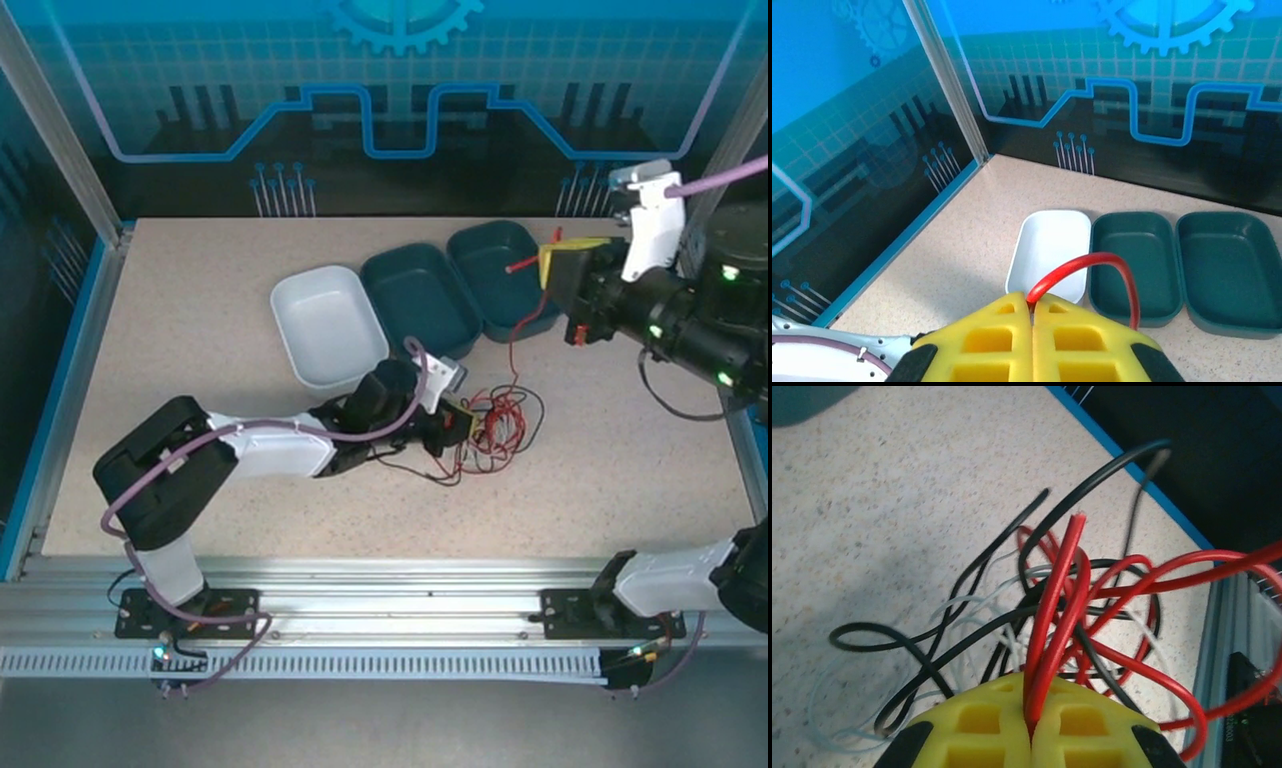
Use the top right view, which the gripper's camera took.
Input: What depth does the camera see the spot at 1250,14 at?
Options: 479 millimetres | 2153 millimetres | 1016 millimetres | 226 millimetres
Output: 479 millimetres
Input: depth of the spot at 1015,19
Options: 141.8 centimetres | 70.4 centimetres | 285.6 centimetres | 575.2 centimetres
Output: 70.4 centimetres
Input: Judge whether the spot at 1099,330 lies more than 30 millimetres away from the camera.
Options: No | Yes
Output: Yes
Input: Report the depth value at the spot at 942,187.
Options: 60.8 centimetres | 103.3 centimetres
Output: 103.3 centimetres
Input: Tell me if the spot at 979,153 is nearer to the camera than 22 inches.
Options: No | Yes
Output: No
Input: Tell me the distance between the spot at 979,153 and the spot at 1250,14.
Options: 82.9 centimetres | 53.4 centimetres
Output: 82.9 centimetres
